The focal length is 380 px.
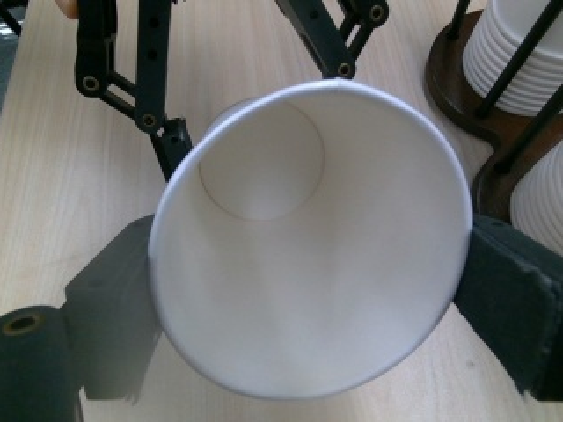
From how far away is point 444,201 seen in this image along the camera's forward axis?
8.8 centimetres

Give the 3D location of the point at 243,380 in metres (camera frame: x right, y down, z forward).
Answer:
(-0.008, 0.038, 0.085)

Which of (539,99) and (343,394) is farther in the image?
(539,99)

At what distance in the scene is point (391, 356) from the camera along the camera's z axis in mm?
92

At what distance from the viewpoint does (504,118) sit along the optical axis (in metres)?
0.227

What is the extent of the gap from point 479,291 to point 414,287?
16 millimetres

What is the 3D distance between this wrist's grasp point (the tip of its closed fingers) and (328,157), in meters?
0.054

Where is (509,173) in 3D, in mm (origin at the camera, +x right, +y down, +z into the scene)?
(127, -21, 213)

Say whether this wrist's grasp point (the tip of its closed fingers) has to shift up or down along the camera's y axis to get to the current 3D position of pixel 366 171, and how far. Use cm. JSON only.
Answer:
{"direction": "up", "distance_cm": 2.1}

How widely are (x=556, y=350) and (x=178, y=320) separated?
2.83 inches

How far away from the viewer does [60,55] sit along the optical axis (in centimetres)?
28.9

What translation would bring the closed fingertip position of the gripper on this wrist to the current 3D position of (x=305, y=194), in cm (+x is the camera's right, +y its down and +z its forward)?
(0.3, -1.6, 5.3)

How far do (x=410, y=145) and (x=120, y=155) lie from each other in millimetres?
212

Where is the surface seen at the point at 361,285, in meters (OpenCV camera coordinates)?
(0.023, 0.021, 0.109)

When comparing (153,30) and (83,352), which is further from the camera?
(153,30)

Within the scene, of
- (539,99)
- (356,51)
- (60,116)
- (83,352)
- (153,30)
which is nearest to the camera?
(83,352)

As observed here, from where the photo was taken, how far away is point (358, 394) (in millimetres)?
185

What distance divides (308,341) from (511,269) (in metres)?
0.049

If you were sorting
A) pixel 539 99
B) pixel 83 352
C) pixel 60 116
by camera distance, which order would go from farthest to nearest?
1. pixel 60 116
2. pixel 539 99
3. pixel 83 352

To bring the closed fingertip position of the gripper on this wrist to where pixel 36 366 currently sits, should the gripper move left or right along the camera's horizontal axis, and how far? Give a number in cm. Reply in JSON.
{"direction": "left", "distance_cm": 4.2}

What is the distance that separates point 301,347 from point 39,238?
203 millimetres

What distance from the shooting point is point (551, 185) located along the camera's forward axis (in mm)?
168

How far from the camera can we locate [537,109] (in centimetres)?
21.9

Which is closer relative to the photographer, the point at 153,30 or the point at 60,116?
the point at 153,30

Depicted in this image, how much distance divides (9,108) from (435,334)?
317mm

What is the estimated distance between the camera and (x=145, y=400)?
190 mm

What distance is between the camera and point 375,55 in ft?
0.879
